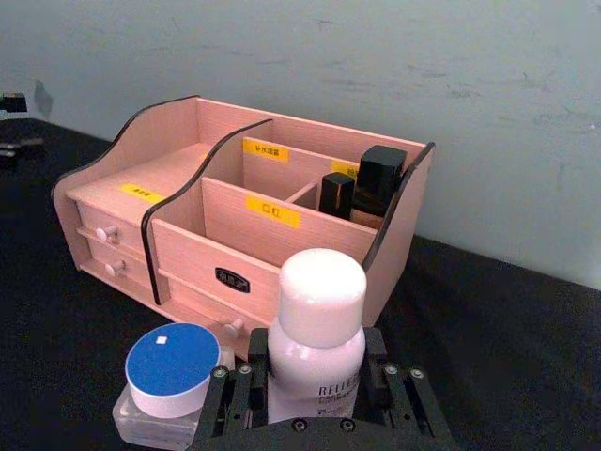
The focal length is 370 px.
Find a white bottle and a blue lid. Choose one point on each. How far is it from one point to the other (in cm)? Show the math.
White bottle: at (315, 342), depth ≈ 13.7 cm
Blue lid: at (174, 357), depth ≈ 21.7 cm
Offset across the image ≈ 8.7 cm
Depth offset = 21.7 - 13.7 = 8.0 cm
Total distance = sqrt(offset across the image^2 + depth offset^2) = sqrt(8.7^2 + 8.0^2) = 11.8 cm
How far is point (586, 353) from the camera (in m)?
0.30
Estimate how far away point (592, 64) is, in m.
0.32
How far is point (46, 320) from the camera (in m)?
0.31
